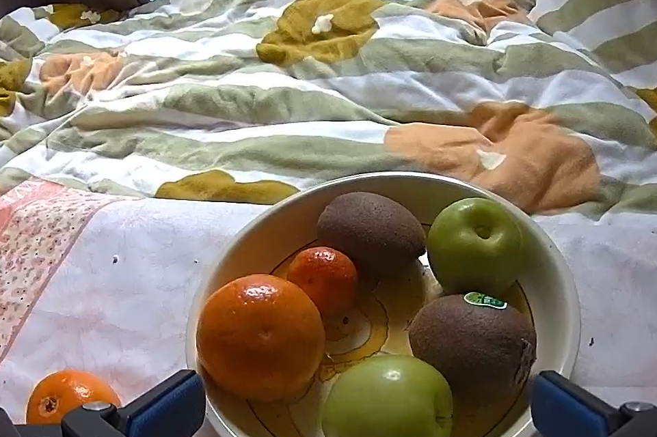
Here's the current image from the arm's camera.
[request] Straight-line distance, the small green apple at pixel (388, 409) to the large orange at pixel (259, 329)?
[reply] 0.071 m.
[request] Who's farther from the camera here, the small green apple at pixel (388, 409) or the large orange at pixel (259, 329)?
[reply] The large orange.
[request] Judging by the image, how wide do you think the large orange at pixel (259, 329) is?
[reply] 0.062 m.
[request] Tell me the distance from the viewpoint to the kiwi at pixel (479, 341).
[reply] 0.217 m.
